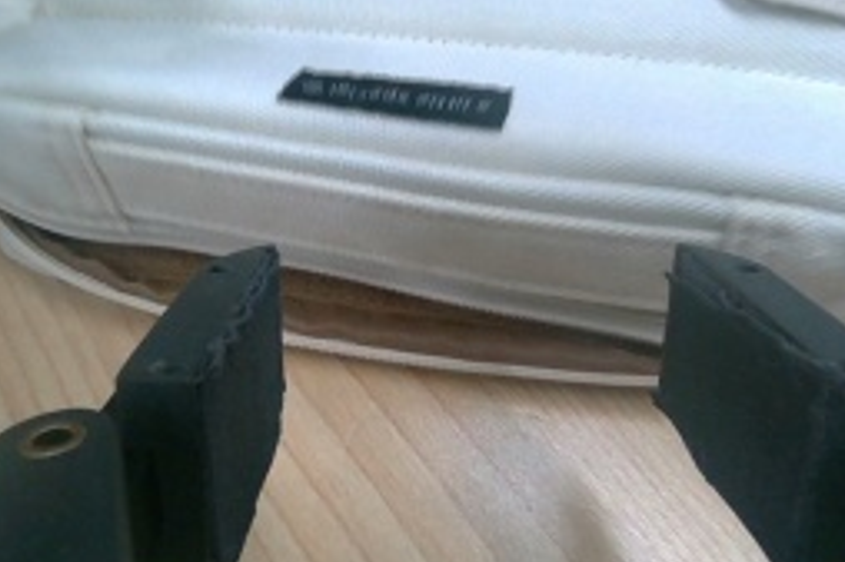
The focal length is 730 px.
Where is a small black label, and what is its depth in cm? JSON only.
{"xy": [434, 101], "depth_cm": 12.7}
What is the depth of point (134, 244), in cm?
15.6
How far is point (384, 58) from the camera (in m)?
0.143
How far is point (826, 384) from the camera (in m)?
0.070
